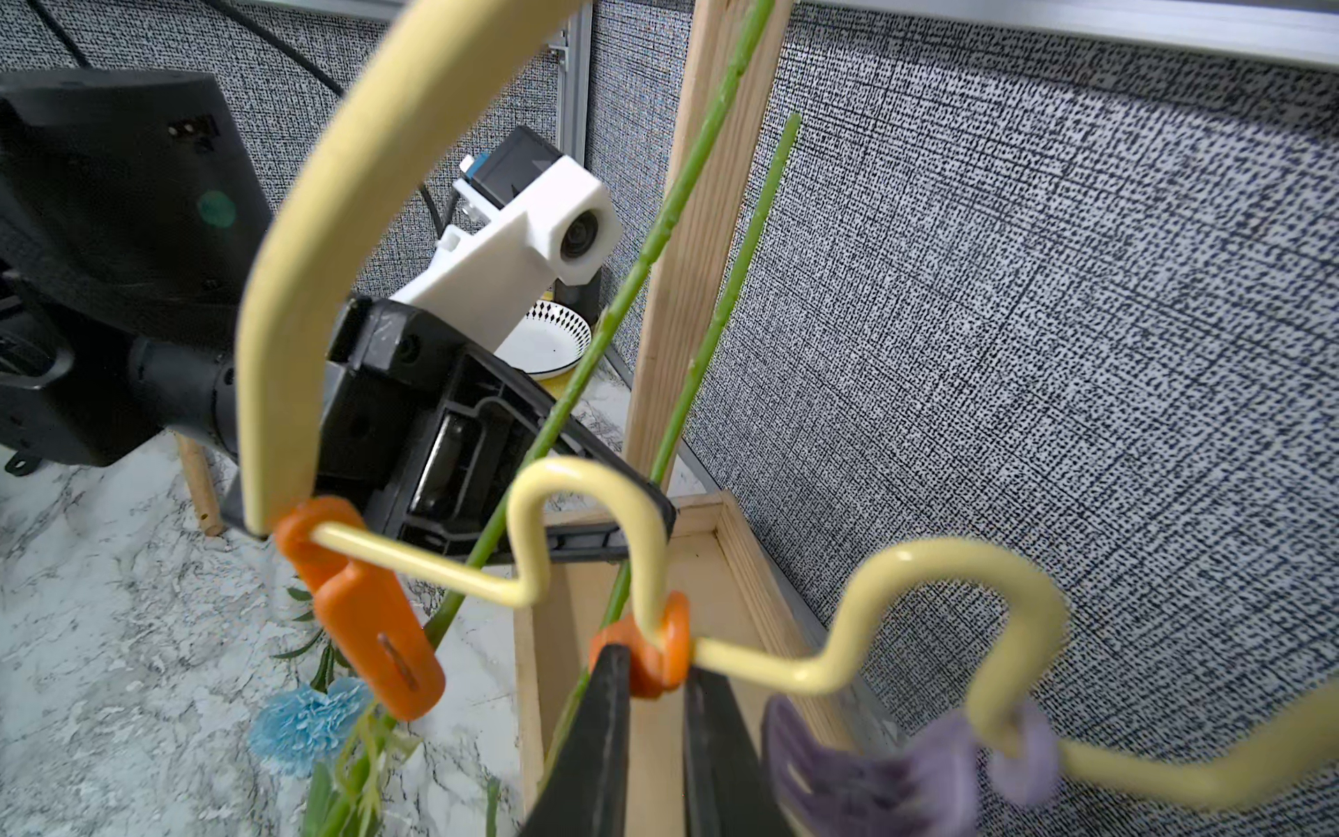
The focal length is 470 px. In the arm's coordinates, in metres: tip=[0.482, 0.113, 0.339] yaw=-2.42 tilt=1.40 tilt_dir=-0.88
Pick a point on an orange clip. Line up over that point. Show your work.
Orange clip: pixel (657, 675)
Going straight down, the gripper lands at: (657, 674)
Error right in the image ≈ -0.001 m
Error up in the image ≈ -0.004 m
Image right, in the arm's axes = (cos(yaw), sin(yaw)) = (cos(-2.42), sin(-2.42)) = (-0.751, -0.661)
Image up, in the arm's axes = (-sin(yaw), cos(yaw)) = (0.661, -0.751)
Move = error right · image right + error up · image up = -0.001 · (-0.751, -0.661) + (-0.004) · (0.661, -0.751) = (-0.002, 0.004) m
Goal = tip + move = (0.482, 0.113) + (-0.002, 0.004) = (0.480, 0.117) m
Distance to move = √((-0.002)² + 0.004²) = 0.004 m
Lined up already (within 0.02 m)? 0.004 < 0.02, so yes
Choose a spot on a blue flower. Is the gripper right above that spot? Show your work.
Blue flower: pixel (304, 722)
Going straight down, the gripper lands at: (657, 674)
Error right in the image ≈ -0.187 m
Error up in the image ≈ 0.086 m (measured in the arm's xy plane; from this camera angle, the point appears below the landing spot)
Image right, in the arm's axes = (cos(yaw), sin(yaw)) = (cos(-2.42), sin(-2.42)) = (-0.751, -0.661)
Image up, in the arm's axes = (-sin(yaw), cos(yaw)) = (0.661, -0.751)
Move = error right · image right + error up · image up = -0.187 · (-0.751, -0.661) + 0.086 · (0.661, -0.751) = (0.197, 0.059) m
Goal = tip + move = (0.482, 0.113) + (0.197, 0.059) = (0.679, 0.172) m
Distance to move = √(0.197² + 0.059²) = 0.206 m
Lined up (within 0.02 m)? 0.206 ≥ 0.02, so no
